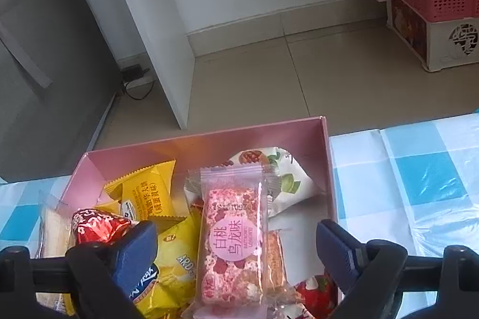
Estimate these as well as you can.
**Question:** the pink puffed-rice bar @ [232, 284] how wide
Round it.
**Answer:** 3 centimetres

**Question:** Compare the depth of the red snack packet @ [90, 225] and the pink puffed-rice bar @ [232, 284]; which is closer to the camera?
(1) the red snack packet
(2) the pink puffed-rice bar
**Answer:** 2

